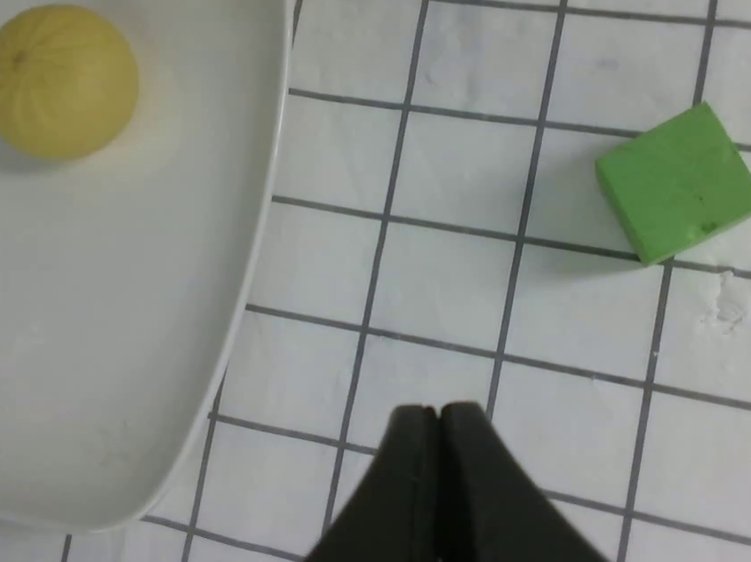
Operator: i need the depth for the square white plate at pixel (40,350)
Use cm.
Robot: The depth is 30 cm.
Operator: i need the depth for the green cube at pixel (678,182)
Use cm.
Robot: The depth is 23 cm.
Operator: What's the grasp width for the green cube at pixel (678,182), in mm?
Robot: Maybe 37 mm.
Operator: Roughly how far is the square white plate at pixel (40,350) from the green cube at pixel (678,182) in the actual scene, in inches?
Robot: It's about 9 in.
